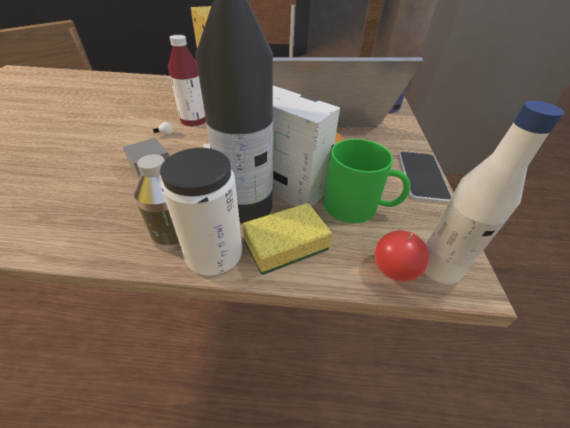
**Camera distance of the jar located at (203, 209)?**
The depth is 30.9 centimetres.

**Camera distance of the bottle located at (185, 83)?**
The depth is 62.1 centimetres.

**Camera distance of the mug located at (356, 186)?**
The depth is 42.5 centimetres.

